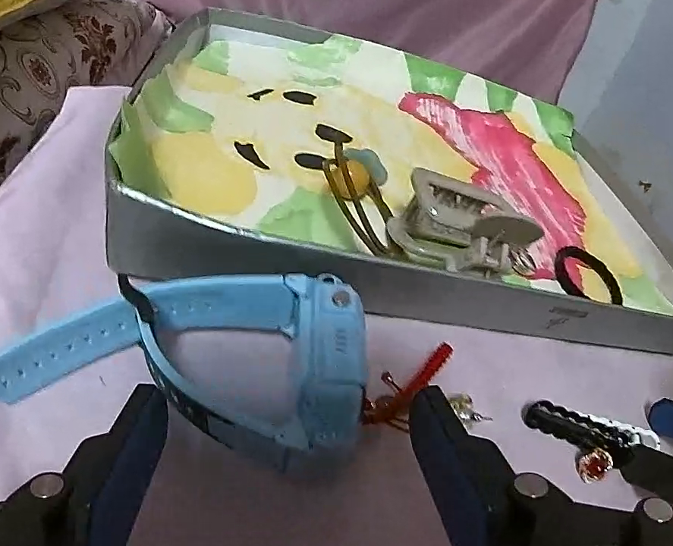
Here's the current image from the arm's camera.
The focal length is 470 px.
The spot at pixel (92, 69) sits 23.6 inches from the camera.
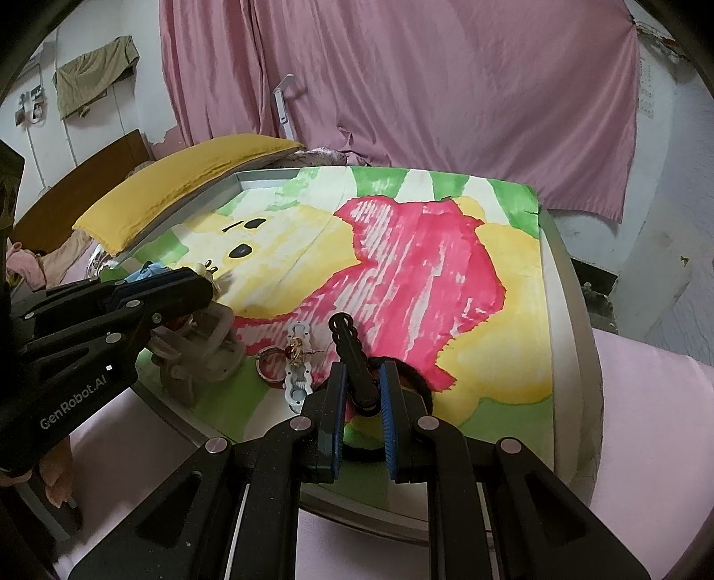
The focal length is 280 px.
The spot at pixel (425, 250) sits 7.9 inches from the camera.
